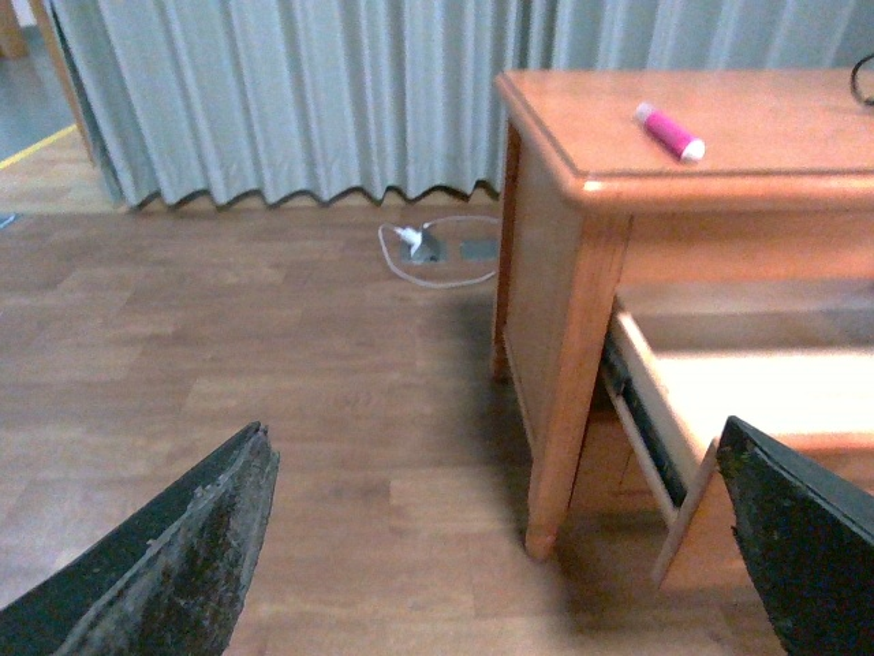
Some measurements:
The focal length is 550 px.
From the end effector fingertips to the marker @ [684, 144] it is 38.2 cm.
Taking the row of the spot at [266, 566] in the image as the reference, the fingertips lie above it.
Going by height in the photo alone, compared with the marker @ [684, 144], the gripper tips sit lower.
